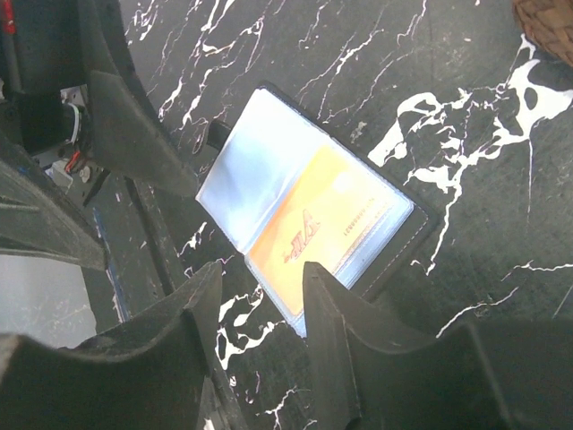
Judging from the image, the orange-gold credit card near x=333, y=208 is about 8.8 cm long.
